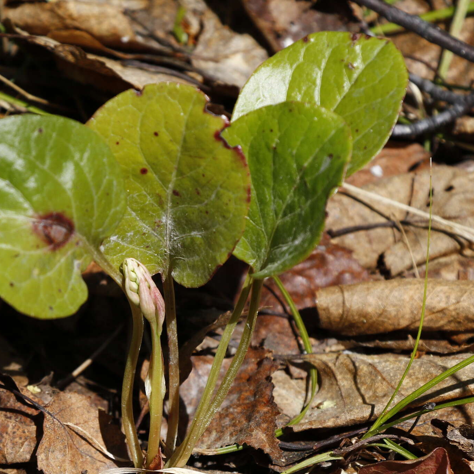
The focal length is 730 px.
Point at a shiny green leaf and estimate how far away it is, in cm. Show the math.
Location: (173, 182)
Edges: (151, 84), (199, 285)
Apparent span = sqrt((199 - 151)**2 + (285 - 84)**2) = 207 px
Actual span ~ 3.6 cm
Depth = focal length * actual span / apparent span = 730 * 3.6 / 207 = 12.7 cm
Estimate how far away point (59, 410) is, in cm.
15.8
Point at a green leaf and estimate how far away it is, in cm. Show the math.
Location: (28, 209)
Edges: (22, 311), (36, 116)
Apparent span = sqrt((36 - 22)**2 + (311 - 116)**2) = 196 px
Actual span ~ 3.1 cm
Depth = focal length * actual span / apparent span = 730 * 3.1 / 196 = 11.5 cm
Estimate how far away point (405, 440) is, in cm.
15.1
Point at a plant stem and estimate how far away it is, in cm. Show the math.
Location: (227, 380)
Edges: (180, 466), (262, 281)
Apparent span = sqrt((262 - 180)**2 + (466 - 281)**2) = 202 px
Actual span ~ 3.9 cm
Depth = focal length * actual span / apparent span = 730 * 3.9 / 202 = 14.1 cm
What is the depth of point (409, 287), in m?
0.175
